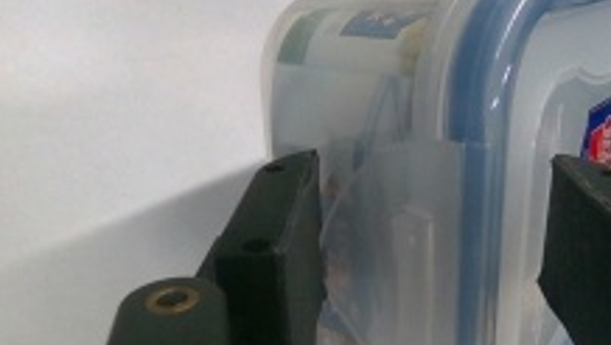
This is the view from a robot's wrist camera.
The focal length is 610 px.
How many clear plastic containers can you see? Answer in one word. One
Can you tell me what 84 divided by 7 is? It's 12.
Checking: how far is the surface at (486, 287) from my camera right now? Round it. Reply in plain English. Estimated at 9 centimetres.
At what distance from the camera does the surface at (458, 71) appear? Round it. Reply in plain English. Close to 9 centimetres.
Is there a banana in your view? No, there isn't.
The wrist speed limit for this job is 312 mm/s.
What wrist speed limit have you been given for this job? My wrist speed limit for this job is 312 mm/s.
what depth is the container seen at (503, 136) at
Round it. Reply in plain English. The camera is 9 centimetres from the container seen at (503, 136).
Of the two, the surface at (517, 102) and the surface at (130, 276), which one is farther back? Reply in plain English. Probably the surface at (130, 276).
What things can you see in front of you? I can see my dark gripper fingers and a clear plastic container with a blue seal, against a pale surface.
